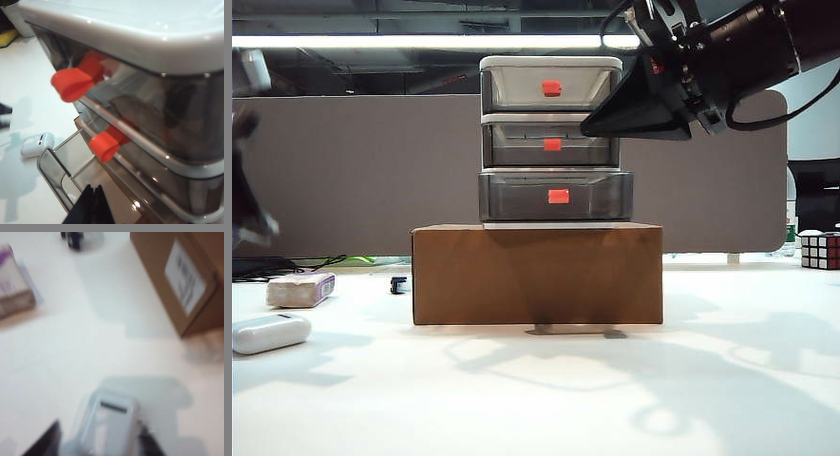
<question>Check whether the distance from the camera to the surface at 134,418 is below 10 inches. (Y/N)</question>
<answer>Y</answer>
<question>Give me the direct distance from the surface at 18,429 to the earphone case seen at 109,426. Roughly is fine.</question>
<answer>3 inches</answer>
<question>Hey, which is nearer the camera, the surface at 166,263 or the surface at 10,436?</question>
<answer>the surface at 10,436</answer>
